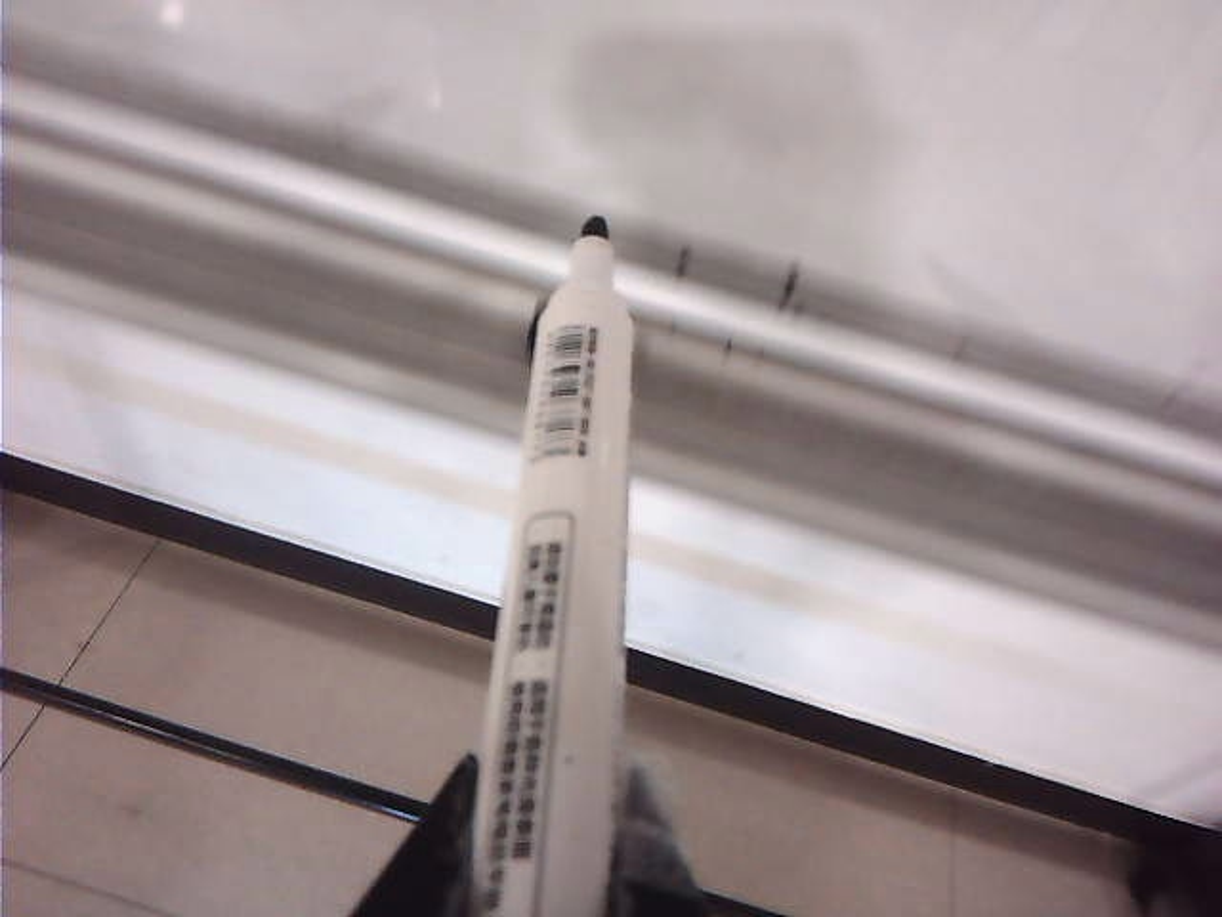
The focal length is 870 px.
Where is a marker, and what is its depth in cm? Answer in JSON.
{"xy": [554, 721], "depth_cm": 9.2}
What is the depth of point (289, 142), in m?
0.298
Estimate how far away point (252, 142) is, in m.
0.301
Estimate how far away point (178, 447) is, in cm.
102.0
